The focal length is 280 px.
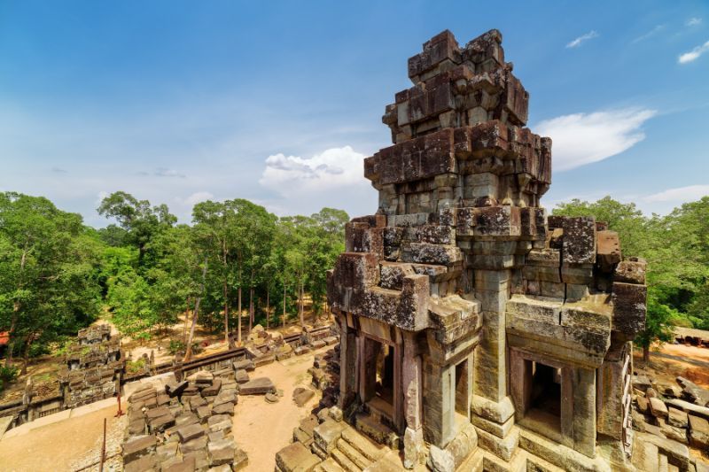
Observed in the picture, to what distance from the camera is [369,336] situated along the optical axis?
5.57m

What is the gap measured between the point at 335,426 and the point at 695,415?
1132 centimetres

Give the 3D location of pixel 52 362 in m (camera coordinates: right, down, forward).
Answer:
(-18.42, 7.74, 17.14)

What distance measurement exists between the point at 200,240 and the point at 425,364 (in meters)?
16.1

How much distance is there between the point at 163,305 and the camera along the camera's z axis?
18.8 meters

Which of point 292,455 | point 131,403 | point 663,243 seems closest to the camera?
point 292,455

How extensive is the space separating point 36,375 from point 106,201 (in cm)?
3202

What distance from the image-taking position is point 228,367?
43.4 ft

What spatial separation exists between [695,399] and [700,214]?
72.8ft

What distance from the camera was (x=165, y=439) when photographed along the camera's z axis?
27.2 feet

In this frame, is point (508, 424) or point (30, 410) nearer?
point (508, 424)

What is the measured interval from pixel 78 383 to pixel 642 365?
83.2 ft

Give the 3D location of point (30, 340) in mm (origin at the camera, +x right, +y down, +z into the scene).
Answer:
(-17707, 5717, 15352)

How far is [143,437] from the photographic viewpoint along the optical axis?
25.6ft

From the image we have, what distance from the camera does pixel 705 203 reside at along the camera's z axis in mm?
24266

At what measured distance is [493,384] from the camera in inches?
210

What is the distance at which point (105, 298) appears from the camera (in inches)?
1161

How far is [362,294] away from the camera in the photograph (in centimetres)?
514

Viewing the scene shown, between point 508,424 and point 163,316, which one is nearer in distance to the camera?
point 508,424

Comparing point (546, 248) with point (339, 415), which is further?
point (339, 415)

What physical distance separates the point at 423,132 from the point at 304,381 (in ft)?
35.8

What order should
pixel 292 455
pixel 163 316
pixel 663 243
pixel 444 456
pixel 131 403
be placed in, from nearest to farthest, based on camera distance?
pixel 444 456
pixel 292 455
pixel 131 403
pixel 663 243
pixel 163 316

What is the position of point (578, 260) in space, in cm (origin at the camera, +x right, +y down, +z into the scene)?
(369, 41, 463)
